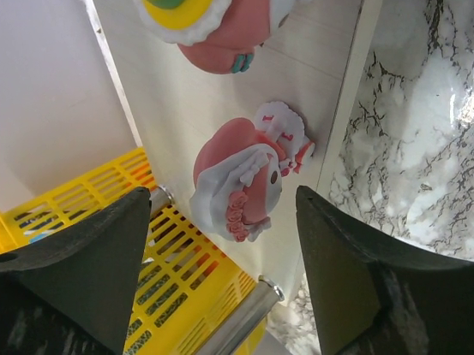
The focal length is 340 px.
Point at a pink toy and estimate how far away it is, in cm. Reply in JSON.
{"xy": [240, 167], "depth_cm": 12.4}
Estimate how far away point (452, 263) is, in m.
0.066
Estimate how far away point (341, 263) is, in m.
0.087
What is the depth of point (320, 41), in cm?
12.1
